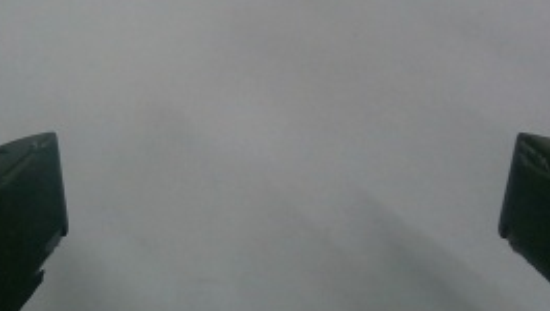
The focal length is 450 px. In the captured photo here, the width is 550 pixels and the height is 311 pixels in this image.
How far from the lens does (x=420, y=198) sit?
0.140 metres

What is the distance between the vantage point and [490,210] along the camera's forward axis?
13.7 centimetres

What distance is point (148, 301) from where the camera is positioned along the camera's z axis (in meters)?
0.132

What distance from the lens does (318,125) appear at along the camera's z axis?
151 mm

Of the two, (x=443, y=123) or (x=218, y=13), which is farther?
(x=218, y=13)

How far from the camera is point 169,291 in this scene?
13.3 cm

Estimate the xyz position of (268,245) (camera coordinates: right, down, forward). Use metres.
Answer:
(-0.002, 0.027, 0.137)

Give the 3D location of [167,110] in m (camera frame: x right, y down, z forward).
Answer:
(-0.038, -0.016, 0.157)

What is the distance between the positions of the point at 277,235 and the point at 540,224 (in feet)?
0.238

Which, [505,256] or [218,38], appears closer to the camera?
[505,256]

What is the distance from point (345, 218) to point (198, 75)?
73mm

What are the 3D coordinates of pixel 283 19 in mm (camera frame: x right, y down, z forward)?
(3, -52, 170)

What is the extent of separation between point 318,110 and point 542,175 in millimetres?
81

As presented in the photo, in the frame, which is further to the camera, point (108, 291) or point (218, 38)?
point (218, 38)

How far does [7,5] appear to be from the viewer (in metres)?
0.182

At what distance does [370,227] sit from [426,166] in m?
0.026

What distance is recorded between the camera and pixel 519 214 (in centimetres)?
8.7

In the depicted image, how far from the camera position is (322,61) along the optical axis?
16.1 cm

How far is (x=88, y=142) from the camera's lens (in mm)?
154

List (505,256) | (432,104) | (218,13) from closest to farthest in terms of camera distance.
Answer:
(505,256) → (432,104) → (218,13)

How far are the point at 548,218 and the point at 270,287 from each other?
0.075 metres

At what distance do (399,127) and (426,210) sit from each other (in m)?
0.028

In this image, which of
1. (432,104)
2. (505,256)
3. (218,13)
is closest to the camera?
(505,256)
